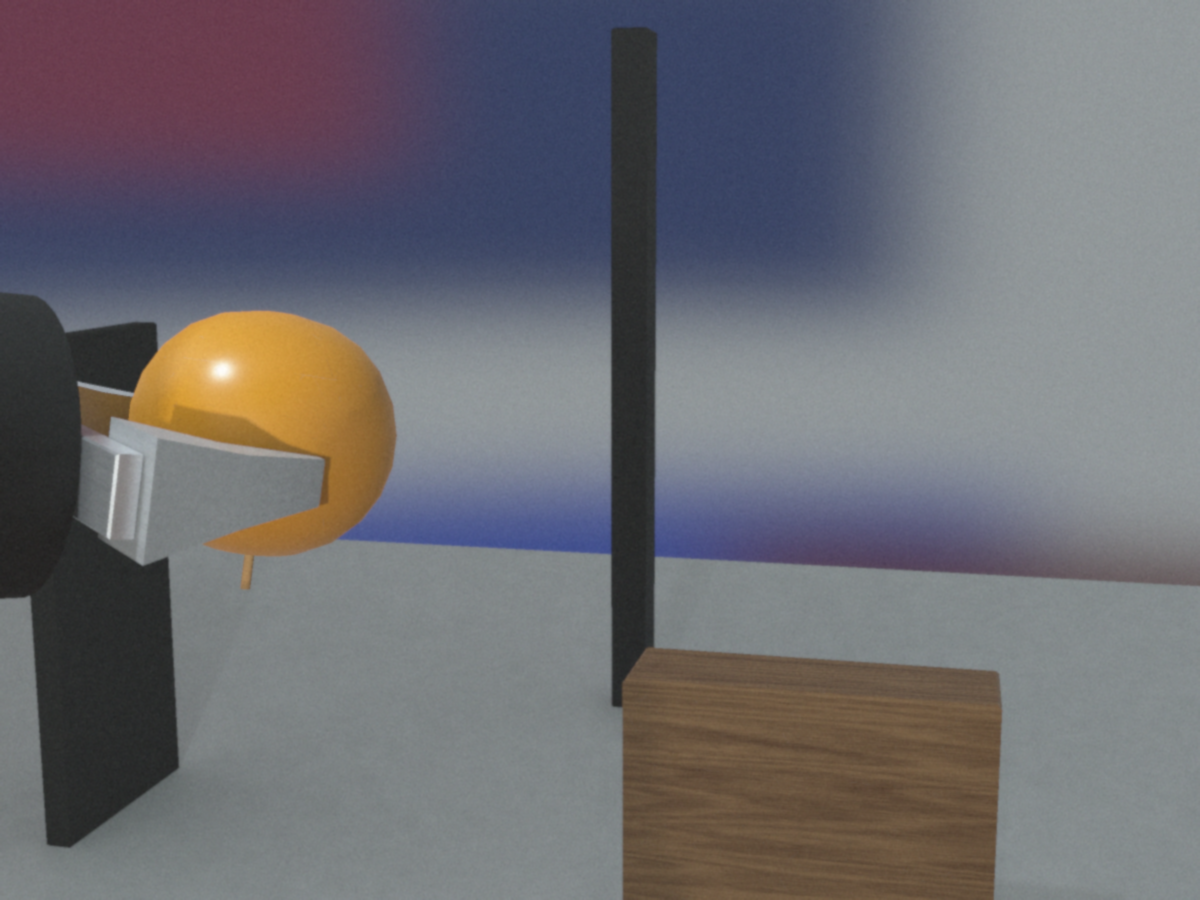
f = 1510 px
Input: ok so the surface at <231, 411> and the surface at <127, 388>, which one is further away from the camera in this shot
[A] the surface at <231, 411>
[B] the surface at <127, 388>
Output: [B]
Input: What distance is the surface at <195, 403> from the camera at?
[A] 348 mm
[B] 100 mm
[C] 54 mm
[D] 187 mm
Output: [A]
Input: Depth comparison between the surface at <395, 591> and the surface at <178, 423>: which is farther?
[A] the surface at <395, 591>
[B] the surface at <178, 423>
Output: [A]
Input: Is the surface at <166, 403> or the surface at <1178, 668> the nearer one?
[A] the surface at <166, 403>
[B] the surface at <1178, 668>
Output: [A]
